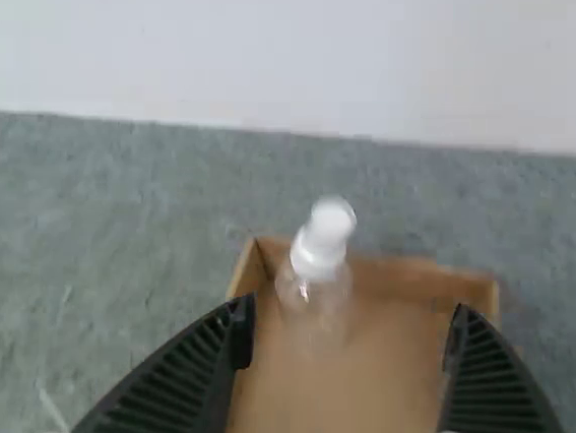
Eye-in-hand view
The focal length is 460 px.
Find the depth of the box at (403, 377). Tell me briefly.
Looks like 13.6 in.
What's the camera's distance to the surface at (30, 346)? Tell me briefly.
Roughly 14.4 in.
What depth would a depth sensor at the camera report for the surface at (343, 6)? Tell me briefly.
Depth: 16.1 in.
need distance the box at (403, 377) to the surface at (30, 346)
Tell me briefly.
That's roughly 11.4 in.
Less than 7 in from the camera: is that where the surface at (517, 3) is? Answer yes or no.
No
